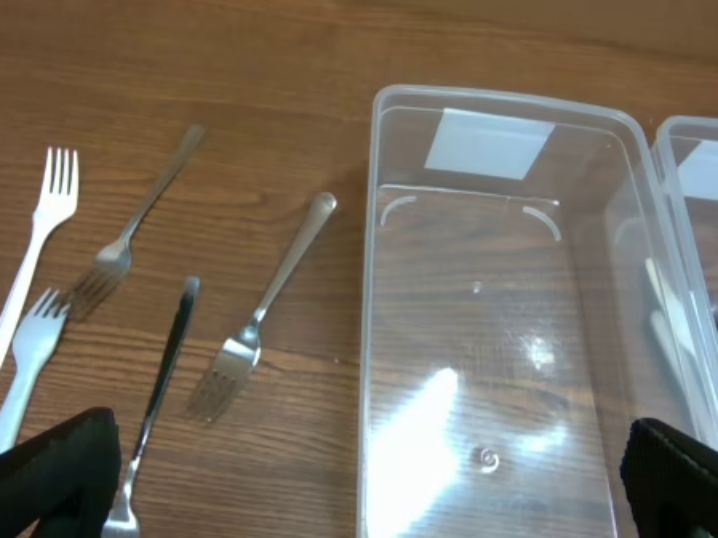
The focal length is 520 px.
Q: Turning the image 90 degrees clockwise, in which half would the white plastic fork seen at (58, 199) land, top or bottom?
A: top
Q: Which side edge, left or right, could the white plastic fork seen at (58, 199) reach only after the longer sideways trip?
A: right
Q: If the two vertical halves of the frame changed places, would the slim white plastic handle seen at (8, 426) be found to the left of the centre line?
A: no
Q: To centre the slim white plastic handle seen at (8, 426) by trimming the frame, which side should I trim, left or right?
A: right
